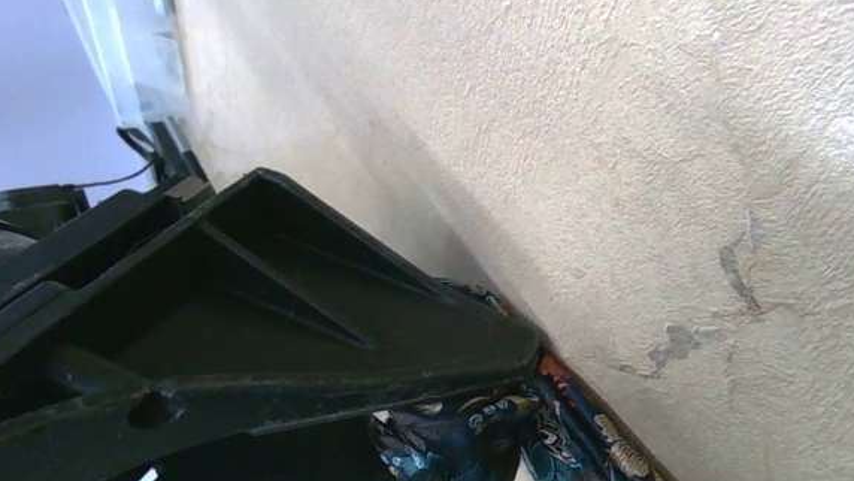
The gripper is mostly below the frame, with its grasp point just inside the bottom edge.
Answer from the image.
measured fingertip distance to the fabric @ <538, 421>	17 mm
